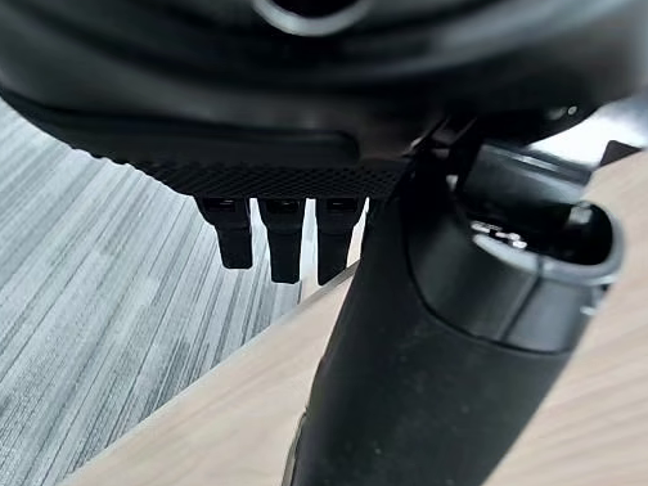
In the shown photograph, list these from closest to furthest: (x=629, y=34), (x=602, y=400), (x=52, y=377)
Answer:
(x=629, y=34) → (x=602, y=400) → (x=52, y=377)

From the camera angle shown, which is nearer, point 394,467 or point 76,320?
point 394,467

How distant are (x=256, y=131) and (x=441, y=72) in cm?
2.7

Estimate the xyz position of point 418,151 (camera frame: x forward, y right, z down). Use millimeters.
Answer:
(69, 16, -16)

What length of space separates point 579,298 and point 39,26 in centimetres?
8.4

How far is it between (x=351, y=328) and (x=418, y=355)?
1.7 cm

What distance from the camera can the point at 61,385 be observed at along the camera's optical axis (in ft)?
2.428

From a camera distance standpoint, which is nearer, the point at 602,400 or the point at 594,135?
the point at 594,135

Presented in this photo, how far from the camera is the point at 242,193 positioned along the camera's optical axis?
98mm

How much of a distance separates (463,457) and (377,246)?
45 mm

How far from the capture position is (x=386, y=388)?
7.5cm

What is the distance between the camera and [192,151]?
0.063 meters

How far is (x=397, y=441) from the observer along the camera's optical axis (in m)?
0.077

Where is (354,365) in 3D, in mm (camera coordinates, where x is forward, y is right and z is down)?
(80, 6, 26)

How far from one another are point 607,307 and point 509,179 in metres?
0.116

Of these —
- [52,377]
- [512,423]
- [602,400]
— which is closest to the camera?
[512,423]

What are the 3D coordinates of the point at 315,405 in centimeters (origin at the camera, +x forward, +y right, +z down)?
(9.2, -0.2, 3.9)

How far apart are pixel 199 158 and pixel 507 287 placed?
5.4 cm

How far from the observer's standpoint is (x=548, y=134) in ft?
0.207

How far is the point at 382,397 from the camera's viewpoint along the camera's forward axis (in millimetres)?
76

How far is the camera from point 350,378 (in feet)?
0.265

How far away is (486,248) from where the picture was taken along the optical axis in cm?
6.1

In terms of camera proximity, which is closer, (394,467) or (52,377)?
(394,467)
